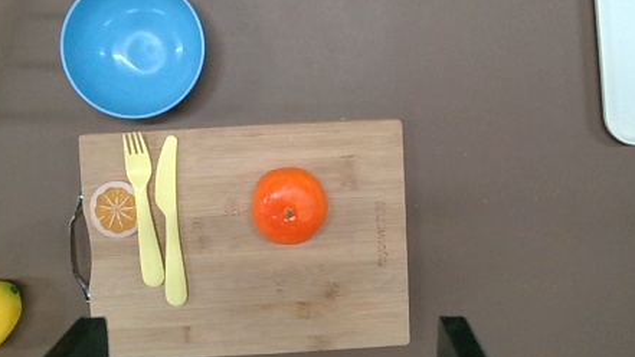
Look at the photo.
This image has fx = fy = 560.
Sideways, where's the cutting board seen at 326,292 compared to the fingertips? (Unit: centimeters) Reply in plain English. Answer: Compared with the fingertips, the cutting board seen at 326,292 sits off to the side by 2.6cm right.
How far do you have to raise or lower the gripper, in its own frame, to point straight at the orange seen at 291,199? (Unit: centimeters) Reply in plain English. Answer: In the gripper's frame, the vertical correction needed to align with the orange seen at 291,199 is 4.5cm down.
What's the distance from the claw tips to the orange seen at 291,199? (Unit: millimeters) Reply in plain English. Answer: The distance from the fingertips to the orange seen at 291,199 is 360mm.
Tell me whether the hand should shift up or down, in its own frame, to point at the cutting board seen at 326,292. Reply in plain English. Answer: For pointing at the cutting board seen at 326,292, the required vertical shift in the tool frame is down.
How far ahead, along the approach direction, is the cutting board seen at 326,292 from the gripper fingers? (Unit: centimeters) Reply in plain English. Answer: Counting only the direction the gripper points, the cutting board seen at 326,292 is ahead of the jaw tips by 40.1cm.
